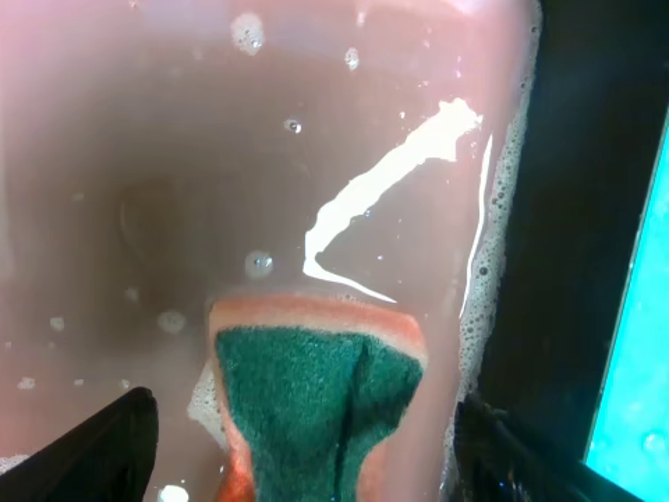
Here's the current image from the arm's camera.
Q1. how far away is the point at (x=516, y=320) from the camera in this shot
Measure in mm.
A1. 122 mm.

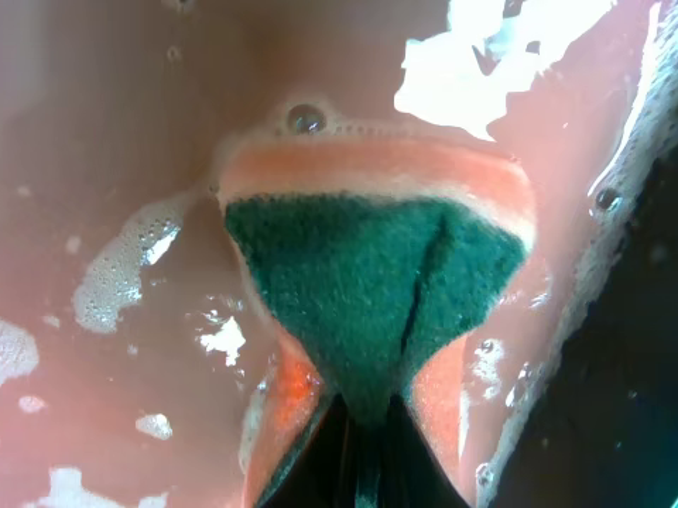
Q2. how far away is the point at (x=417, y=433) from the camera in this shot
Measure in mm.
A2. 74 mm.

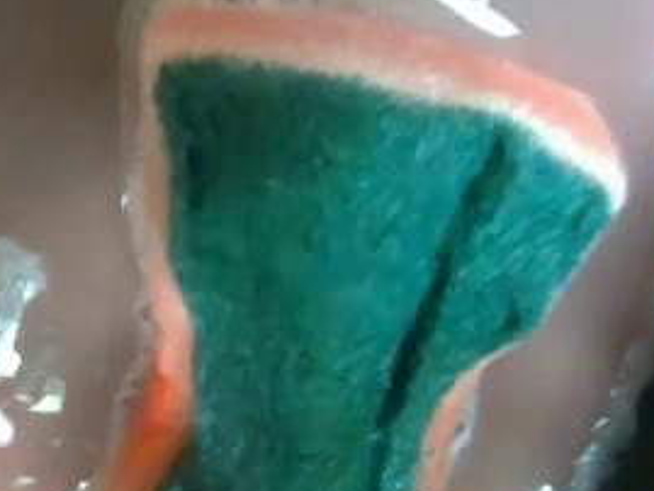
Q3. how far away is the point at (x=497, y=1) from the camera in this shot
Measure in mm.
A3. 94 mm.

